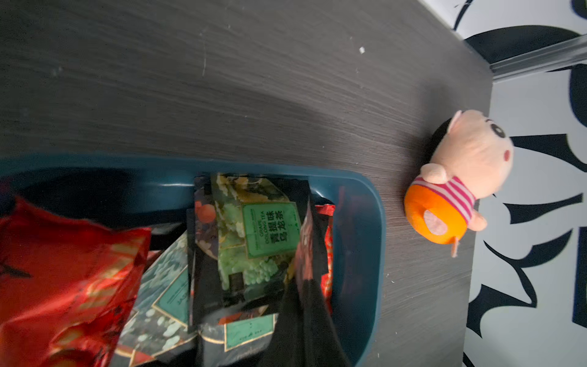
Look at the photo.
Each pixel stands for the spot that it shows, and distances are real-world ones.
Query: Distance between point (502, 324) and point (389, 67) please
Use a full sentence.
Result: The straight-line distance between point (502, 324) and point (389, 67) is 23.1 in.
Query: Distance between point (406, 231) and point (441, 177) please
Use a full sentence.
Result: The straight-line distance between point (406, 231) and point (441, 177) is 3.7 in.
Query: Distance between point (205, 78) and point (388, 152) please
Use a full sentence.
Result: The straight-line distance between point (205, 78) and point (388, 152) is 9.1 in.
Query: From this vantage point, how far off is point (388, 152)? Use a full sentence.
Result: The z-distance from the camera to point (388, 152) is 11.0 in.
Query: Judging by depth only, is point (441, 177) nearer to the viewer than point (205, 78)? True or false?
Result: False
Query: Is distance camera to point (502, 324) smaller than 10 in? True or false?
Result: False
